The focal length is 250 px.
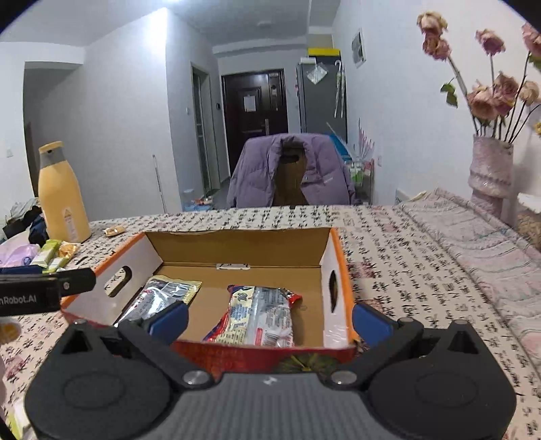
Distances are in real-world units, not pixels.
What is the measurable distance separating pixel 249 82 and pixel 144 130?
2511 millimetres

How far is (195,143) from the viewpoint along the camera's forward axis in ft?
10.346

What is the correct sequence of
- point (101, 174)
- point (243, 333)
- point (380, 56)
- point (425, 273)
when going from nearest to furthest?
1. point (243, 333)
2. point (425, 273)
3. point (380, 56)
4. point (101, 174)

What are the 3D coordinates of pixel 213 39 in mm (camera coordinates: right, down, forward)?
(-984, -3455, 3116)

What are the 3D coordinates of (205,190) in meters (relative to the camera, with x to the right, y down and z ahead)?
(-0.999, -0.815, 3.642)

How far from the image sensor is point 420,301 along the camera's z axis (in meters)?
0.298

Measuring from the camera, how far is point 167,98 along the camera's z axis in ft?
7.368

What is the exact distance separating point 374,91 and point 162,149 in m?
2.223

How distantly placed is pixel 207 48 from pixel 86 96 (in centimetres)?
215.4

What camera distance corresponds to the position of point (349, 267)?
39.3 cm

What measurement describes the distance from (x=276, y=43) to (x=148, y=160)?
303.4cm

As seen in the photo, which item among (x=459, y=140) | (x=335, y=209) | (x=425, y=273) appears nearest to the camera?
(x=425, y=273)

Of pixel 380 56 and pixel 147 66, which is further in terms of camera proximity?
pixel 147 66

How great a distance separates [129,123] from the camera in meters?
2.345

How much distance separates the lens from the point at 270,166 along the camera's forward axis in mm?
1153

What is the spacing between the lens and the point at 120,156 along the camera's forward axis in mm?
2518

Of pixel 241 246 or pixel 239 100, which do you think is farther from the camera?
pixel 239 100

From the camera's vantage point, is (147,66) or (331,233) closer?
(331,233)

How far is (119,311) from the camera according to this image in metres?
0.309

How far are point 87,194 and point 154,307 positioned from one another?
11.404 feet

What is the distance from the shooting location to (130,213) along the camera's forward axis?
283.4 cm

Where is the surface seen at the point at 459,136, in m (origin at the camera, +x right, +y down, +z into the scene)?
(0.720, -0.416, 0.697)

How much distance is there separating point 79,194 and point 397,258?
819mm
